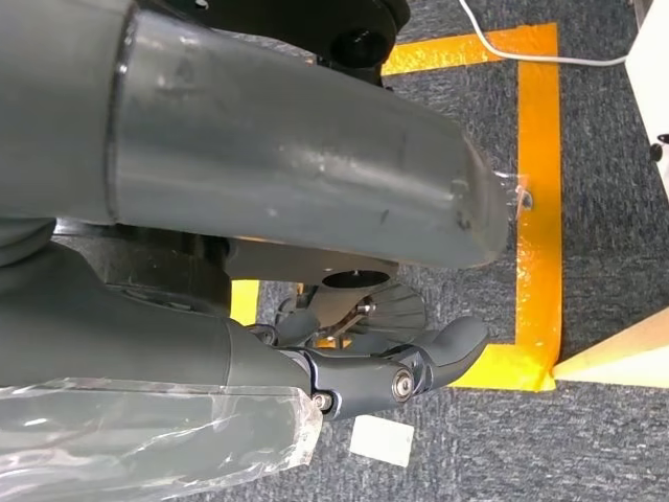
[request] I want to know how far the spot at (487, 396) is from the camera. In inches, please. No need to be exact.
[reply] 23 in.
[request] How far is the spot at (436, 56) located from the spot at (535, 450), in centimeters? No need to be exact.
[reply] 63 cm.
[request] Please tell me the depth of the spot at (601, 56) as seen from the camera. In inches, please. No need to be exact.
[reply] 26 in.
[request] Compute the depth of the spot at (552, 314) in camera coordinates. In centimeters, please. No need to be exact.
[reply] 59 cm.
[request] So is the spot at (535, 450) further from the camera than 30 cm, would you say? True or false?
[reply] True.
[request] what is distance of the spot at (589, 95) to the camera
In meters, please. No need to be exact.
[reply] 0.65 m.
